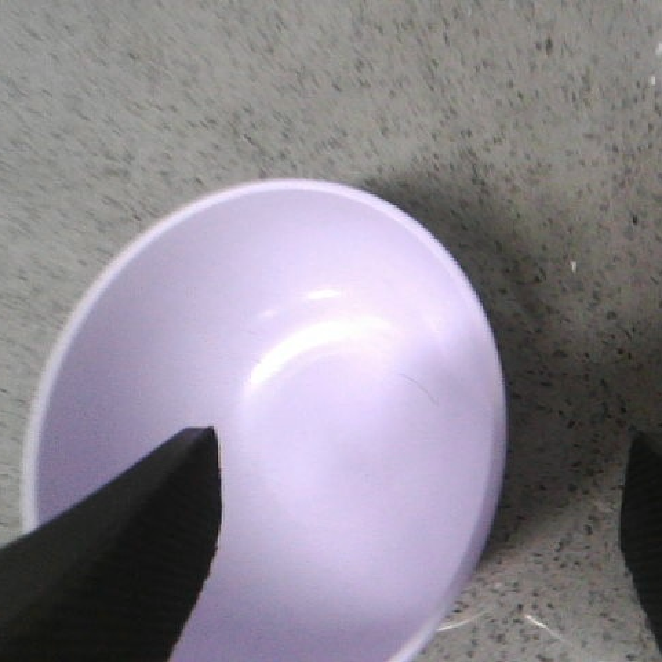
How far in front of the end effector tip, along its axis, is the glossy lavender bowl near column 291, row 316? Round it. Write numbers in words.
nine centimetres

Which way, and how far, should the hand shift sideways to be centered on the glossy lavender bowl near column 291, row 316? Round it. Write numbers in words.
left four centimetres

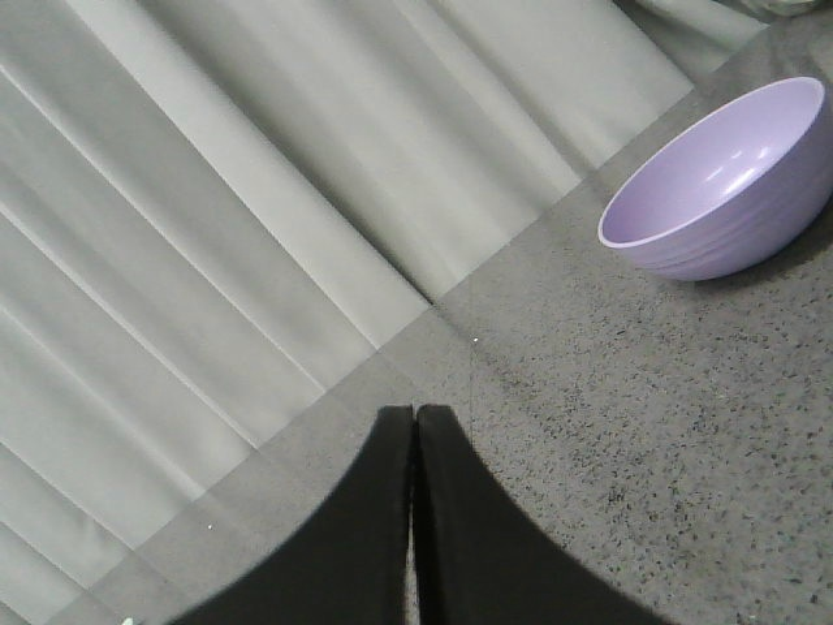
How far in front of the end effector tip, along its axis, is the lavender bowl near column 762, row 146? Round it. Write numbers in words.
thirty-one centimetres

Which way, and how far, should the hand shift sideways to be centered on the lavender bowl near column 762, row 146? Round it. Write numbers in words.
right twenty-two centimetres

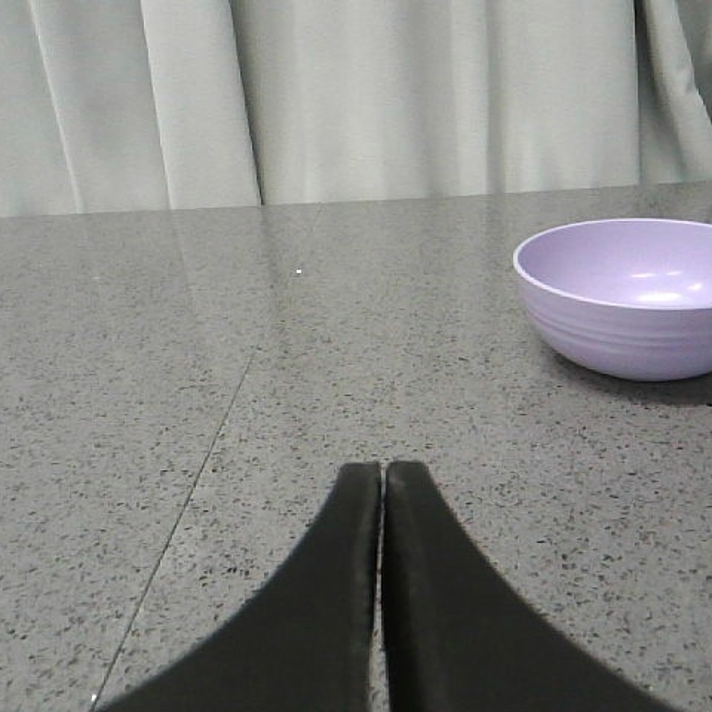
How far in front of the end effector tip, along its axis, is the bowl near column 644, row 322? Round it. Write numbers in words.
twenty-two centimetres

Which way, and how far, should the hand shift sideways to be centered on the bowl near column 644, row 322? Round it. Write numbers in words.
right twelve centimetres

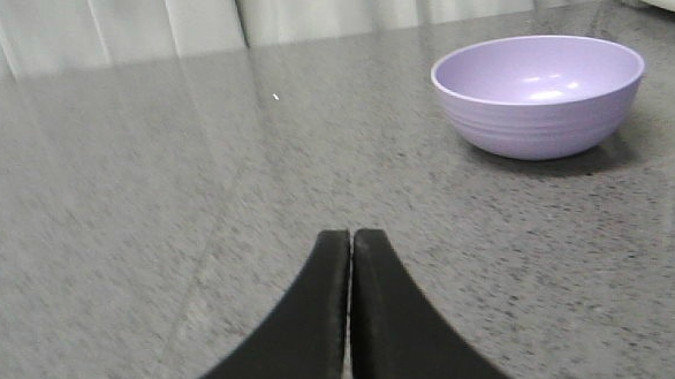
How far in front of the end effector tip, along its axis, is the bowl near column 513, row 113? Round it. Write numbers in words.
twenty-three centimetres

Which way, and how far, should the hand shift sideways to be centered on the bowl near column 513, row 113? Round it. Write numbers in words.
right ten centimetres

